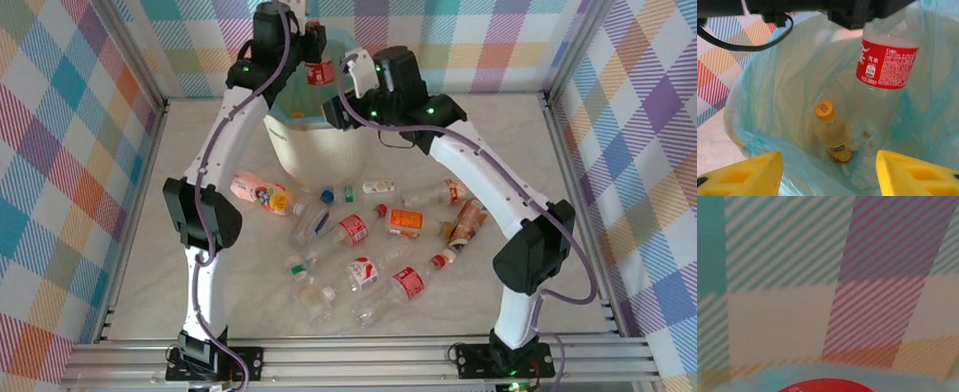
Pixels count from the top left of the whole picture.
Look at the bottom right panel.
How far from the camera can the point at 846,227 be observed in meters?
0.278

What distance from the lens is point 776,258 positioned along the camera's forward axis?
0.906 ft

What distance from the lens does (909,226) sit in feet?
0.971

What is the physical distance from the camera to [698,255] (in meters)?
0.254

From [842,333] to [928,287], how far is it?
90 millimetres

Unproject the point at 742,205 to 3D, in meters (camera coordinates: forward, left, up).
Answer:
(0.241, 0.054, 0.056)

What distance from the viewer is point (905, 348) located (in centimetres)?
40.6

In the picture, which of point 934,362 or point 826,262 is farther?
point 934,362

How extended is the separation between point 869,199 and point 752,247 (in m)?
0.088

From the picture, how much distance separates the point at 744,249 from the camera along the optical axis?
10.34 inches

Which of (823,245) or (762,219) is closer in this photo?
(762,219)

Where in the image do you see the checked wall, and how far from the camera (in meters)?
(811, 224), 0.267 meters

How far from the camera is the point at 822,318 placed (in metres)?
0.334

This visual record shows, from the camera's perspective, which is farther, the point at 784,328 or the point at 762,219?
the point at 784,328

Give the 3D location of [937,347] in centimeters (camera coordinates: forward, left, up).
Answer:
(42.5, -12.3, -6.1)

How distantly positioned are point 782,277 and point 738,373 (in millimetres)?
115

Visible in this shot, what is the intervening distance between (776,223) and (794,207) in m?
0.016

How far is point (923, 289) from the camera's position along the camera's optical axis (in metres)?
0.350
